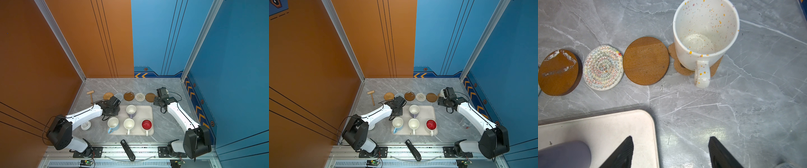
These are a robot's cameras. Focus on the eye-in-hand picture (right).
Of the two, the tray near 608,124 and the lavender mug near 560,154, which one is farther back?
The tray.
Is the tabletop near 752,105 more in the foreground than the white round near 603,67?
Yep.
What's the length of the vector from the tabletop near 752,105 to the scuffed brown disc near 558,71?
Approximately 45.3 centimetres.
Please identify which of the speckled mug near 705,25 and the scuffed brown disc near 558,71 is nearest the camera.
The speckled mug.
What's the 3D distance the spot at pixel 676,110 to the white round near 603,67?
Approximately 19.9 centimetres.
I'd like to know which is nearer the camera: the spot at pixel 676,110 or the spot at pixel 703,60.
The spot at pixel 703,60.
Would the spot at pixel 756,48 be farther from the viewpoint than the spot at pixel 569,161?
Yep.
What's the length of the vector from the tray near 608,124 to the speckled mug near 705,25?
Approximately 28.5 centimetres.
